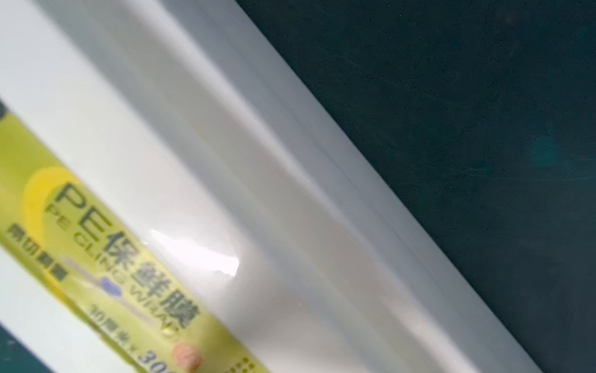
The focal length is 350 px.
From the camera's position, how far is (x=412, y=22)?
14.7 centimetres

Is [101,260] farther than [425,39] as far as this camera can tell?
No

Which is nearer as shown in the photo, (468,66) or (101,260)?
(101,260)

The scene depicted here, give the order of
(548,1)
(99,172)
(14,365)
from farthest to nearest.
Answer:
(14,365), (548,1), (99,172)

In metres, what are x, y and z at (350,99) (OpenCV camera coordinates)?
(0.025, -0.036, 0.160)

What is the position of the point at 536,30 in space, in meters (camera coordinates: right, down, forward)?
(0.098, -0.060, 0.136)

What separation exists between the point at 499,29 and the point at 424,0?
0.108 feet

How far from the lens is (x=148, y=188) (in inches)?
3.61

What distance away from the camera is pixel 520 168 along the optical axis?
0.15m

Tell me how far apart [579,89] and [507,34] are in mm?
38

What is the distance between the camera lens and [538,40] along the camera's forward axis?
0.14 metres

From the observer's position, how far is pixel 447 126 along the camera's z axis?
15.1 centimetres

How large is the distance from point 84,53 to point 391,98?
0.11m

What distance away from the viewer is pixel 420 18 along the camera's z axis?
0.480 feet

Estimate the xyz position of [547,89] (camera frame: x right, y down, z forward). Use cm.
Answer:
(10.6, -3.9, 13.8)

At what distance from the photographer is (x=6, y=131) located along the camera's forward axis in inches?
3.75

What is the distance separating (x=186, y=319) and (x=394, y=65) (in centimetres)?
12.1

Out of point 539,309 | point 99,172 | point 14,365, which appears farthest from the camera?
point 14,365

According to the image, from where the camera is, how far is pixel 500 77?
14.2 centimetres

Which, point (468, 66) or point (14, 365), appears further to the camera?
point (14, 365)

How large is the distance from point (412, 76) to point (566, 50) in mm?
63

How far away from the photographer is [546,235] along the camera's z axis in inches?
5.82

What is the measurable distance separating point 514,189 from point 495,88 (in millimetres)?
43
